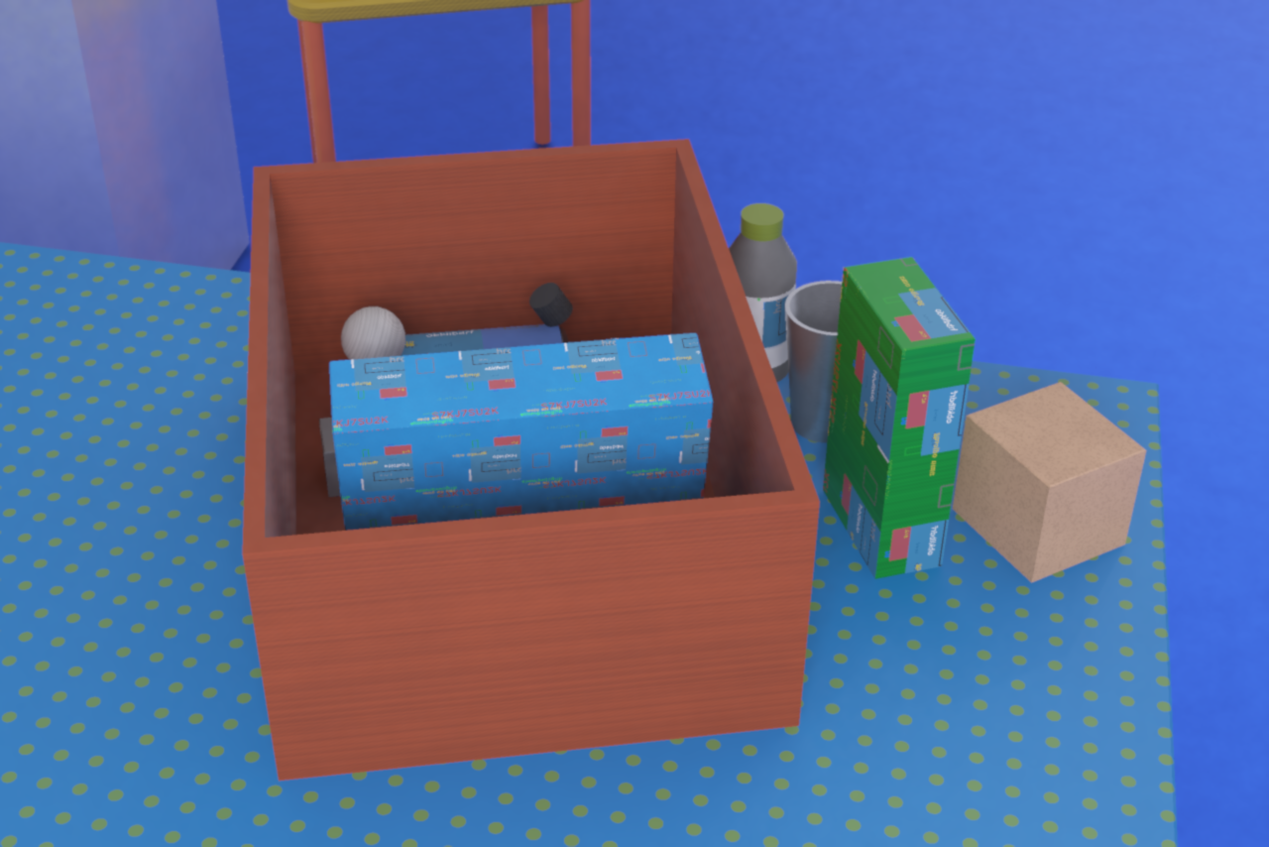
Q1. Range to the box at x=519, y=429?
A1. 41.1 inches.

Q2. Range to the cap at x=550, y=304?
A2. 49.6 inches.

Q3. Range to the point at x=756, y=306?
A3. 51.0 inches.

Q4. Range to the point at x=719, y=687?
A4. 41.1 inches.

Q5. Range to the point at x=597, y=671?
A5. 40.2 inches.

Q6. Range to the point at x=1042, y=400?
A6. 47.0 inches.

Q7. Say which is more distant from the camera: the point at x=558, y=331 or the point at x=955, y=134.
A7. The point at x=955, y=134.

